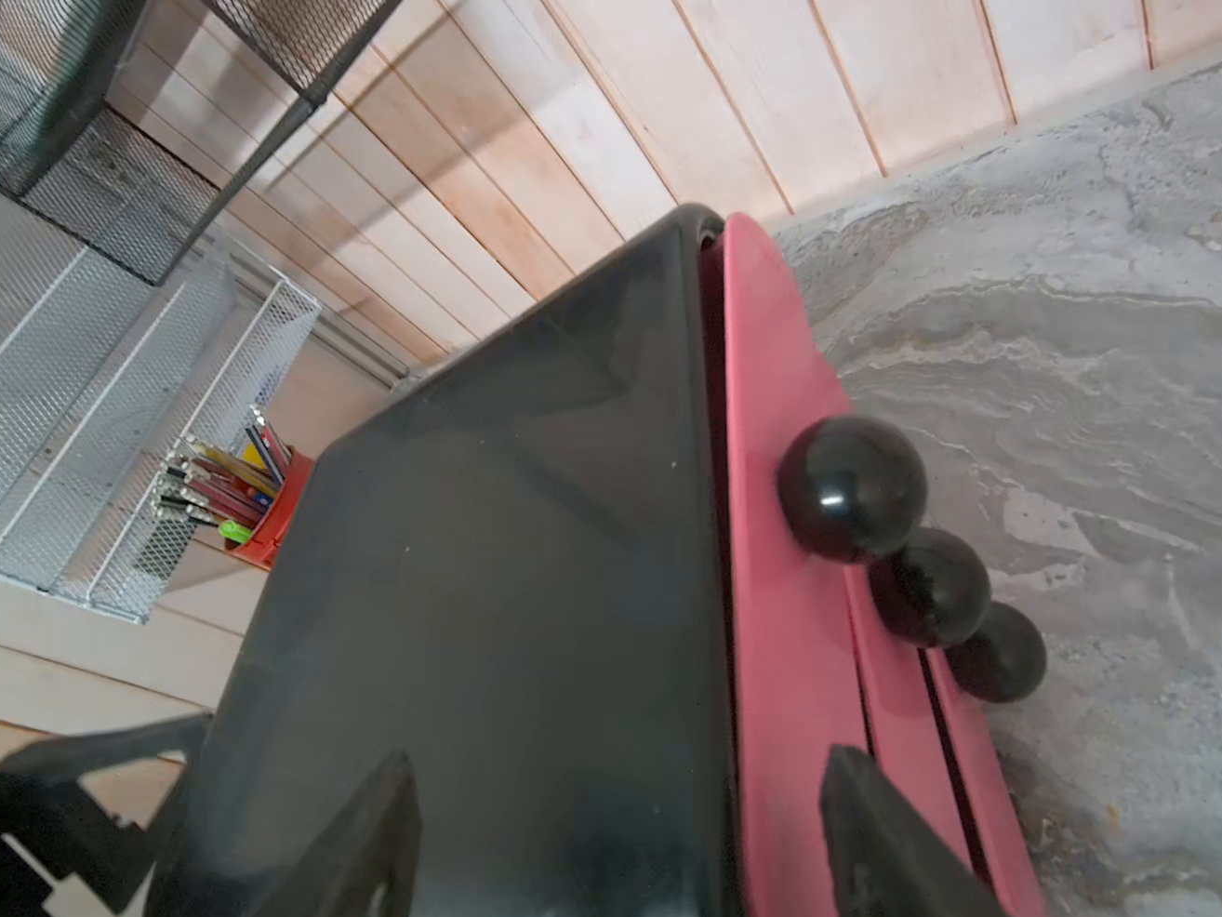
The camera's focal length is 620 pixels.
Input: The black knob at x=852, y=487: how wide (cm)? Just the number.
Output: 3.1
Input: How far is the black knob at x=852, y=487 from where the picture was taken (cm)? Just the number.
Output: 13.3
